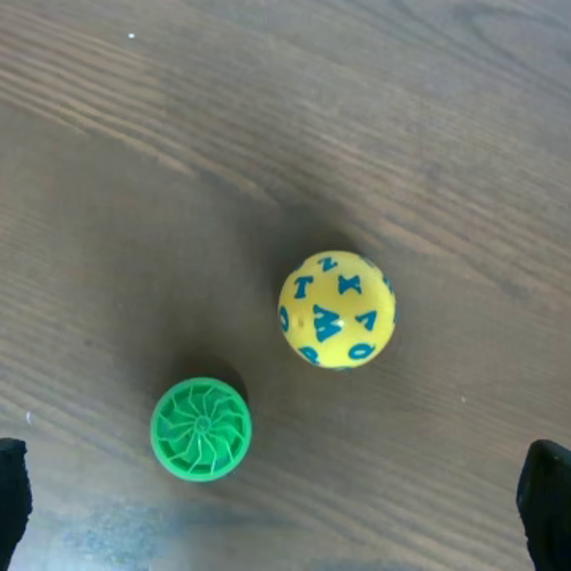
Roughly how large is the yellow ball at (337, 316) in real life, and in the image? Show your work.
Real size: about 6.2 cm
Opposite edges: (337, 251), (337, 368)
Apparent size = 368 - 251 = 117 px
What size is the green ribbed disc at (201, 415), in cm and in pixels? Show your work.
Real size: about 5.1 cm
Opposite edges: (201, 378), (201, 481)
Apparent size = 481 - 378 = 103 px
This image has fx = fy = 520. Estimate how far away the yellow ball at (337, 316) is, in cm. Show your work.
Depth = focal length * real size / apparent size = 520 * 6.2 / 117 = 27.6 cm
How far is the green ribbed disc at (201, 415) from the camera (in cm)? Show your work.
Depth = focal length * real size / apparent size = 520 * 5.1 / 103 = 25.7 cm
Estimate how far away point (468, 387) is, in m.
0.32
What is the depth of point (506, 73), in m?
0.43
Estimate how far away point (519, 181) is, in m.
0.39
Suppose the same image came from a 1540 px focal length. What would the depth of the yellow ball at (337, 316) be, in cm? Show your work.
Depth = focal length * real size / apparent size = 1540 * 6.2 / 117 = 81.6 cm
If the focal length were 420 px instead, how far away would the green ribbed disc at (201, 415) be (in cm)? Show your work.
Depth = focal length * real size / apparent size = 420 * 5.1 / 103 = 20.8 cm
